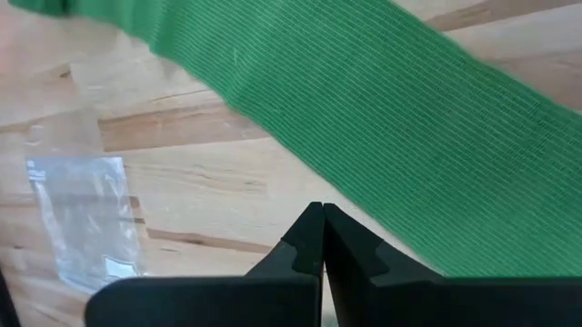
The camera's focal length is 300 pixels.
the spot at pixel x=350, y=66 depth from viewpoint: 16.1 cm
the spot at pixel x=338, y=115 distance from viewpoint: 17.0 cm
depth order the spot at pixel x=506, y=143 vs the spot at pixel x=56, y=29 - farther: the spot at pixel x=56, y=29
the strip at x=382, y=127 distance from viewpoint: 16.1 cm
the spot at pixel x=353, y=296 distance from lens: 6.8 cm
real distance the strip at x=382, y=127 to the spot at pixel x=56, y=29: 30.6 cm
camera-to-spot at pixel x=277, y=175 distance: 19.9 cm
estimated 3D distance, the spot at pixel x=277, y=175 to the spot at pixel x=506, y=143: 12.9 cm
